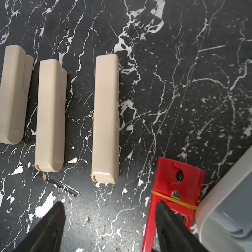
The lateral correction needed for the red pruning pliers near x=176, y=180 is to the right.
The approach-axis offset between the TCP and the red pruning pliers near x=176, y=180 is 2 inches.
